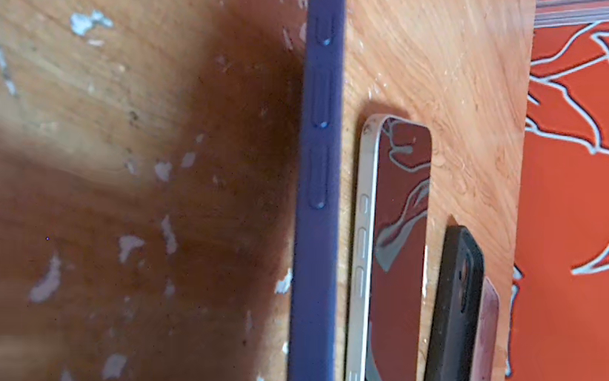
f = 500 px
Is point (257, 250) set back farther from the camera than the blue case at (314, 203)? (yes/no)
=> Yes.
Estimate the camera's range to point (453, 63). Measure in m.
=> Its depth is about 0.329 metres.
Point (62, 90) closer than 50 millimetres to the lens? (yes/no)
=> No.
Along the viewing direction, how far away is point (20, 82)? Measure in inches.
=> Maybe 3.2 inches.
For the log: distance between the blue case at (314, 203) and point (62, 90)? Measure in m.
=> Approximately 0.049 metres.
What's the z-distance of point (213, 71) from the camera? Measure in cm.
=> Estimated at 12.2 centimetres.
